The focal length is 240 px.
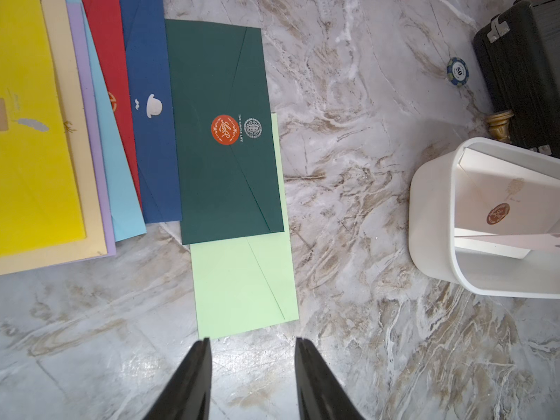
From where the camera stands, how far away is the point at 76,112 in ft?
0.635

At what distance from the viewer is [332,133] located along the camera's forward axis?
0.995ft

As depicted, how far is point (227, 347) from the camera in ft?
0.769

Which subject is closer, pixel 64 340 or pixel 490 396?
pixel 64 340

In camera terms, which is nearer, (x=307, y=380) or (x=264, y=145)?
(x=307, y=380)

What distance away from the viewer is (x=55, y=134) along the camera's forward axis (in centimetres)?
18.5

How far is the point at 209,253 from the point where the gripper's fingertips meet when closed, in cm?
15.7

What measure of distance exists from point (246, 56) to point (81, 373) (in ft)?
1.106

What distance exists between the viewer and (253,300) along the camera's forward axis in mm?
248

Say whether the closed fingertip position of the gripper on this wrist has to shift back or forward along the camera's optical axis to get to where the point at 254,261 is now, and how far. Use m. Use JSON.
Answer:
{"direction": "forward", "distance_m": 0.159}

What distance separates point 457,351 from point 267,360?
27.5cm

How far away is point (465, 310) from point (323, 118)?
1.044 feet

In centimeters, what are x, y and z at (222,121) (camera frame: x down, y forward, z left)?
(-8.9, 25.0, 6.3)

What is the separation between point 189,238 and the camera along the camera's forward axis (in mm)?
228

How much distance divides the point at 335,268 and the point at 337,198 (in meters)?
0.079

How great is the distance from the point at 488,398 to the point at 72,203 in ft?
1.843

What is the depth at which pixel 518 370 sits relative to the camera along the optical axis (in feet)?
1.261

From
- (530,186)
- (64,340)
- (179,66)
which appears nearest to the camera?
(64,340)

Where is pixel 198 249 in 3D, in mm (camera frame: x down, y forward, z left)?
(38, 233, 84)

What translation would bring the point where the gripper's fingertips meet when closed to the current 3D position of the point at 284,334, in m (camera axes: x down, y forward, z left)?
(0.075, 0.165, -0.014)

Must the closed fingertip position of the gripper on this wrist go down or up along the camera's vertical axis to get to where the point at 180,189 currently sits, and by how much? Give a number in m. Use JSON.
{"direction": "up", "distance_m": 0.072}

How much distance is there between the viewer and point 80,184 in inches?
7.42

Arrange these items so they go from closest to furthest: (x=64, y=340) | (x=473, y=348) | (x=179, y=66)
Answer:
1. (x=64, y=340)
2. (x=179, y=66)
3. (x=473, y=348)

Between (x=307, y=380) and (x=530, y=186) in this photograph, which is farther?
(x=530, y=186)

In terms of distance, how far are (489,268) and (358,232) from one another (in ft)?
0.711

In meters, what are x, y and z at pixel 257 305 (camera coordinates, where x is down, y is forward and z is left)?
(0.096, 0.249, 0.025)

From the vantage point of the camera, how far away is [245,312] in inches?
9.60
